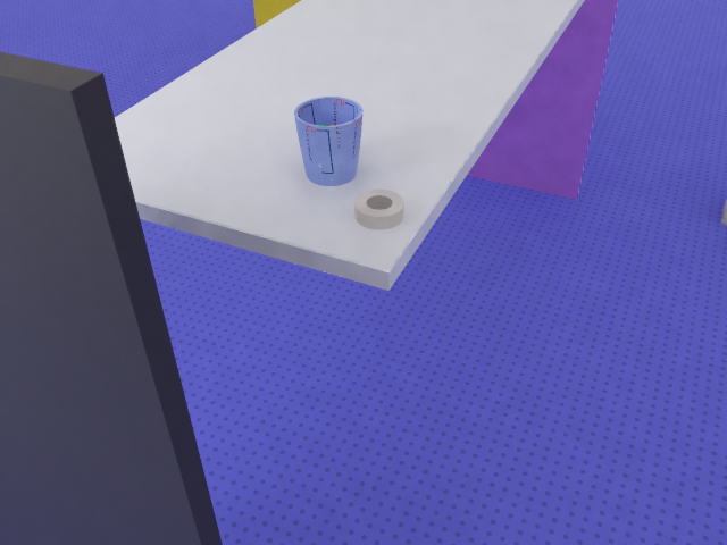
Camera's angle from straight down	51°
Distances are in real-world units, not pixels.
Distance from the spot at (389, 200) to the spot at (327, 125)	15.5 centimeters
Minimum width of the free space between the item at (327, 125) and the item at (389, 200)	5.3 centimeters
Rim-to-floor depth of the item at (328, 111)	8.5 centimeters
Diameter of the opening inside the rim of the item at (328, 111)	7.9 centimeters
